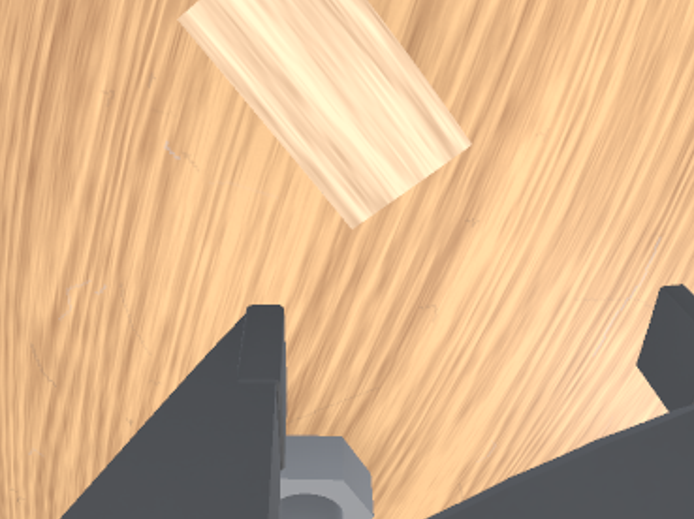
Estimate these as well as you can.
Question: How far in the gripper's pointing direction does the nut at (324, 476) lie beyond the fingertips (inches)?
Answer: About 0.5 inches.

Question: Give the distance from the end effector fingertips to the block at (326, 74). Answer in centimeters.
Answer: Close to 5.9 centimeters.

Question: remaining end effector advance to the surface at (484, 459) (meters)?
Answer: 0.028 meters along the approach axis.

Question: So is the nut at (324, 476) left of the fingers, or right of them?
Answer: Left, judging by the image.

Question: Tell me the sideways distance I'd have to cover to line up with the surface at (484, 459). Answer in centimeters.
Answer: My estimate is 2.0 centimeters right.

